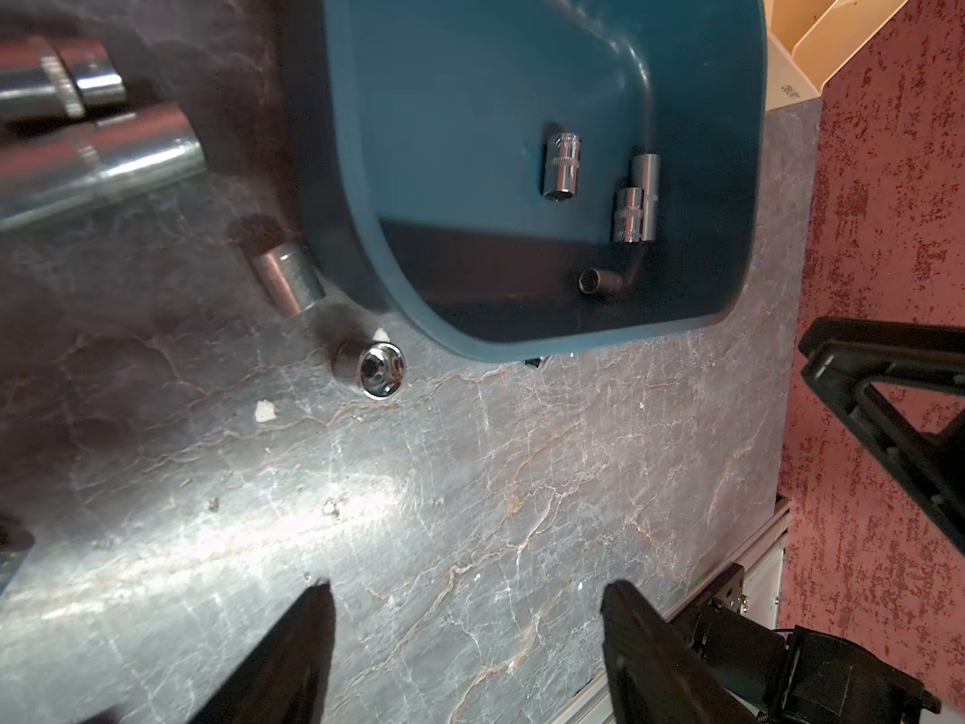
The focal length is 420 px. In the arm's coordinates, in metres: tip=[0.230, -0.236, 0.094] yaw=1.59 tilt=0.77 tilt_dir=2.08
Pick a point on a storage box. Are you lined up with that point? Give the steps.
Storage box: pixel (811, 27)
Where the gripper would land if it went straight down: (323, 483)
Error right in the picture ≈ 0.331 m
Error up in the picture ≈ 0.240 m
Picture right, in the arm's axes = (cos(yaw), sin(yaw)) = (cos(1.59), sin(1.59)) = (-0.019, 1.000)
Picture up, in the arm's axes = (-sin(yaw), cos(yaw)) = (-1.000, -0.019)
Move = error right × picture right + error up × picture up = 0.331 × (-0.019, 1.000) + 0.240 × (-1.000, -0.019) = (-0.246, 0.326) m
Target = tip + move = (0.230, -0.236) + (-0.246, 0.326) = (-0.016, 0.090) m
Length of the move = √((-0.246)² + 0.326²) = 0.408 m
Lined up (within 0.02 m)? 0.408 ≥ 0.02, so no
